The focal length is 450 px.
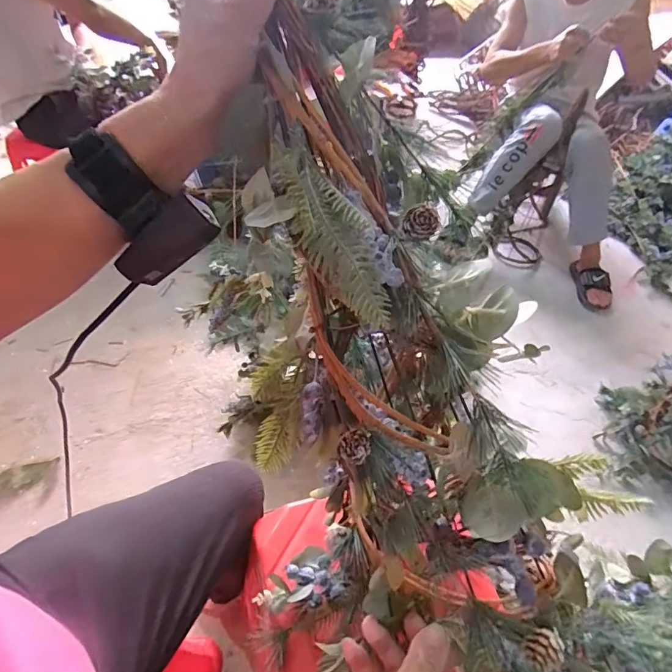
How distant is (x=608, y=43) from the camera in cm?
201.3

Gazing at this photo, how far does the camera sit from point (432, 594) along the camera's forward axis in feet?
1.15

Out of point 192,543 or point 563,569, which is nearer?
point 563,569

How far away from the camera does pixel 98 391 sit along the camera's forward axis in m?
1.32

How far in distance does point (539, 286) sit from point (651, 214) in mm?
936

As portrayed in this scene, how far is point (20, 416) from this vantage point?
1254 mm

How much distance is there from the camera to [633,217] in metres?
2.33

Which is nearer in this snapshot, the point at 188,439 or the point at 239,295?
the point at 239,295

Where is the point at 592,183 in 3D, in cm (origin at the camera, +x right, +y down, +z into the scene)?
(100.5, -59.7, 180.4)

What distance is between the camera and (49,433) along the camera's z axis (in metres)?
1.22

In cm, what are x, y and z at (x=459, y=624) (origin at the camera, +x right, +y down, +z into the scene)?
(9.4, 22.1, 33.5)

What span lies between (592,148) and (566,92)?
0.34 metres

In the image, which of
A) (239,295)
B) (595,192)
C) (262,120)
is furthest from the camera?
(595,192)

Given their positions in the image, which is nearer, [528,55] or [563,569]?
[563,569]

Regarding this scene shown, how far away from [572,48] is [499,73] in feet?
1.15

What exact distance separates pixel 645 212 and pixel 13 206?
9.086 feet

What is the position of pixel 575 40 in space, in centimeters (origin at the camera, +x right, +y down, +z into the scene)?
(89.9, -111.2, 175.0)

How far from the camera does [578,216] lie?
1.86 meters

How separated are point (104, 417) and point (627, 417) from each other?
151.9cm

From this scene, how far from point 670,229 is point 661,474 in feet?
4.93

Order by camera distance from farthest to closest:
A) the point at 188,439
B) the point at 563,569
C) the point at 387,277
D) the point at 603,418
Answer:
the point at 603,418, the point at 188,439, the point at 563,569, the point at 387,277

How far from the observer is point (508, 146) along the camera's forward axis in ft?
5.85

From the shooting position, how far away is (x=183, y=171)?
1.149ft
